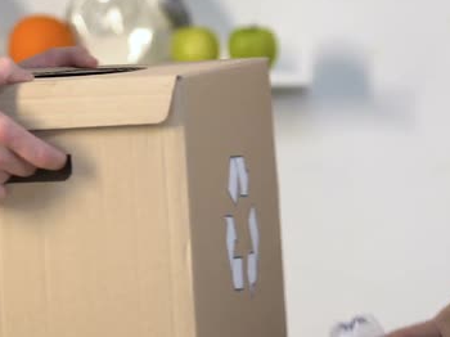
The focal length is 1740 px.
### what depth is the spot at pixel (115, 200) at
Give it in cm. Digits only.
130.3

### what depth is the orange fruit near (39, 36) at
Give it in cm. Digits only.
237.8

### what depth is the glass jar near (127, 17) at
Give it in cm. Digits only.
241.7

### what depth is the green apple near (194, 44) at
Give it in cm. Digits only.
232.8

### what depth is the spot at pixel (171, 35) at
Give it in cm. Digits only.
242.3

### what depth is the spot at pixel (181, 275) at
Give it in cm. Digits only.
130.1

